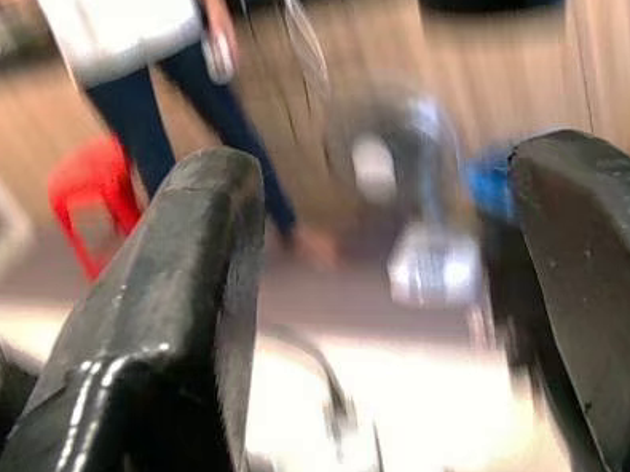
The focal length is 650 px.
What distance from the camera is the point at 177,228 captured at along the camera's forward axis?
0.070m

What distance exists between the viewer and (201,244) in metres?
0.068

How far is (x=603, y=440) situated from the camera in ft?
0.255

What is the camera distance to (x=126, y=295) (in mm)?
65

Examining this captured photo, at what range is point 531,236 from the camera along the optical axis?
95mm
